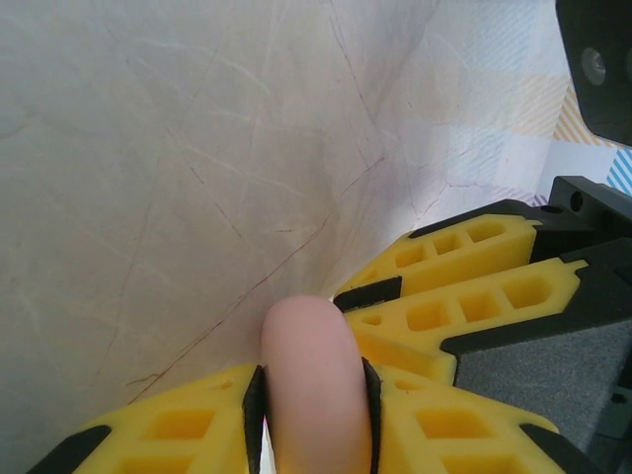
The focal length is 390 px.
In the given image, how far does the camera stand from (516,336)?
78 millimetres

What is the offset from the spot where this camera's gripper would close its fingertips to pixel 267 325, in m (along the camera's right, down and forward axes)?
(-0.011, -0.014, 0.001)

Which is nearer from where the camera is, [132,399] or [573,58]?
[132,399]

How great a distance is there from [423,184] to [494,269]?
2.72 inches

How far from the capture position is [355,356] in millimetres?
85

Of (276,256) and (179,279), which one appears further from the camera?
(276,256)

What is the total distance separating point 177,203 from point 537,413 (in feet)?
0.29

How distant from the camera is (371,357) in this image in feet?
0.32

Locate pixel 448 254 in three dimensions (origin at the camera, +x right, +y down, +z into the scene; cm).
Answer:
(4.2, 0.5, 11.6)

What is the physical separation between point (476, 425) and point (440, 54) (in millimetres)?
132

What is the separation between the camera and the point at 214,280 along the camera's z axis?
0.286 feet

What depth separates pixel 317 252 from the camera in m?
0.12

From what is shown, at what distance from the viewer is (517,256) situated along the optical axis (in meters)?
0.11

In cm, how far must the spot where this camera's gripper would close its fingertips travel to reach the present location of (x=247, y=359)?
2.3

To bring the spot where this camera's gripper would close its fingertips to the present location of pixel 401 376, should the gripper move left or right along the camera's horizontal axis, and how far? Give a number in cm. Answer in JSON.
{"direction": "right", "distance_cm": 1.8}

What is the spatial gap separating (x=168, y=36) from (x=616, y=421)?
0.390ft

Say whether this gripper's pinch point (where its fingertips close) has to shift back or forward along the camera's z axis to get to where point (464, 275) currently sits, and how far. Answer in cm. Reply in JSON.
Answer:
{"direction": "forward", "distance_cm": 2.3}

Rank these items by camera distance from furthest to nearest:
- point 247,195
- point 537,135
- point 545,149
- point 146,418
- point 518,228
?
point 545,149, point 537,135, point 518,228, point 247,195, point 146,418

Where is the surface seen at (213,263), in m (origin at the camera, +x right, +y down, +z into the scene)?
(-0.021, 0.005, 0.085)

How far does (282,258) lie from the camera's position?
0.11 m

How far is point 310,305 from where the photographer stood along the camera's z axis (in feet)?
0.30

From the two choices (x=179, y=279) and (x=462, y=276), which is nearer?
(x=179, y=279)

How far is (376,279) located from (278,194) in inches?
1.64

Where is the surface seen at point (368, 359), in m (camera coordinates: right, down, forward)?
(0.015, 0.031, 0.099)

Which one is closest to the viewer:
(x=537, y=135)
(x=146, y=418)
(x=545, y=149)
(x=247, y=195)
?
(x=146, y=418)

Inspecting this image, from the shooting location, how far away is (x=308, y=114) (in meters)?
0.10

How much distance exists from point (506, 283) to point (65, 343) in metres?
0.09
